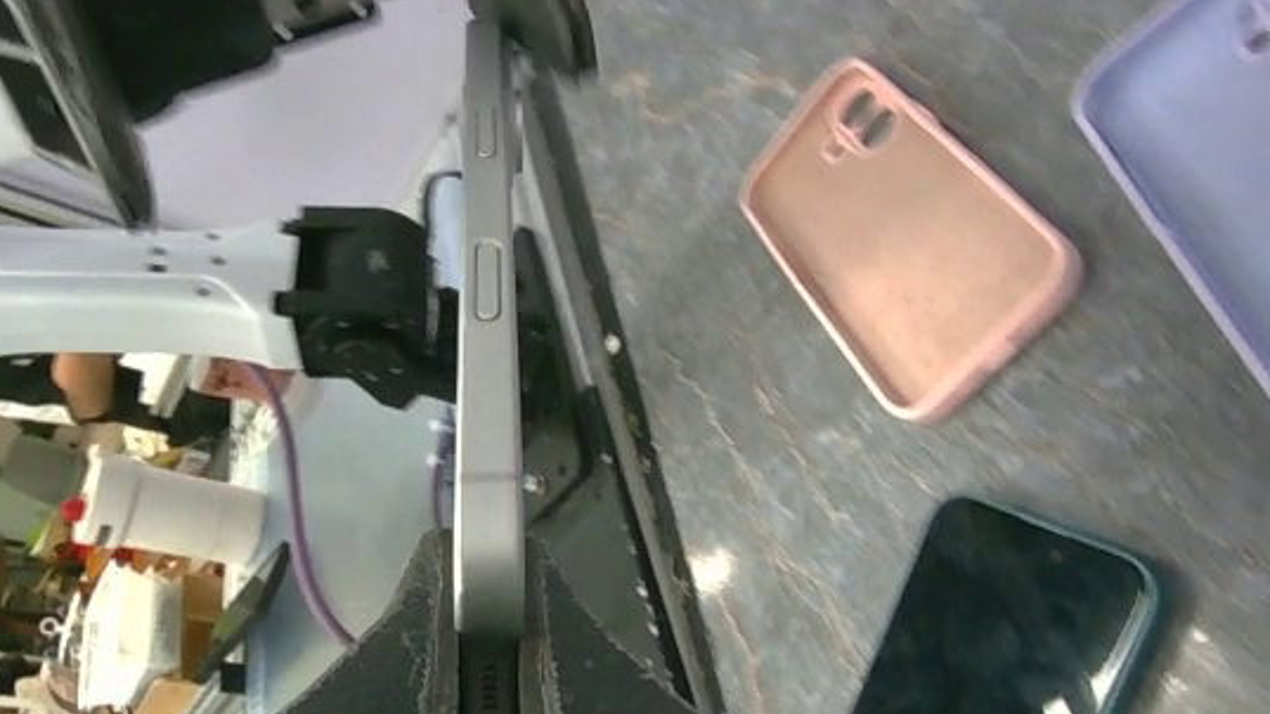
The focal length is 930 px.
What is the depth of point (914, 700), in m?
0.283
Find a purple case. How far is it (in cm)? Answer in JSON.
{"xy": [1171, 107], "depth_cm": 26.9}
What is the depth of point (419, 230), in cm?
49.4
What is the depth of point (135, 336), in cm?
45.9
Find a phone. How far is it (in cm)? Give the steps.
Location: (1020, 627)
Edge pixels: (898, 604), (1130, 686)
Apparent size = sqrt((1130 - 898)^2 + (686 - 604)^2) = 246 px
Actual size ≈ 6.8 cm
Depth = focal length * actual size / apparent size = 930 * 6.8 / 246 = 25.7 cm
